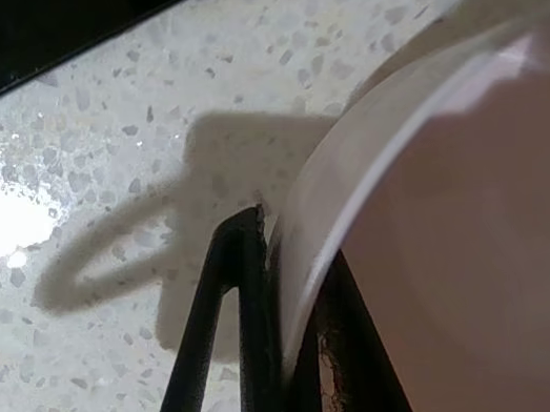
how far away is the spot at <118, 395> from the camera in this shot
16.7 cm.

Tell me how far into the scene the spot at <428, 354> sits, measured from the camera.
16.2 cm.

What depth does the camera see the spot at <450, 289> at?
16.2 cm.

how far between the spot at <241, 108> and the spot at <138, 348>
6.4 cm.

What's the camera's distance to the spot at <446, 300>?
16.2 cm.

Tell me the distance between the camera and the spot at <453, 196>.
15.5 cm.

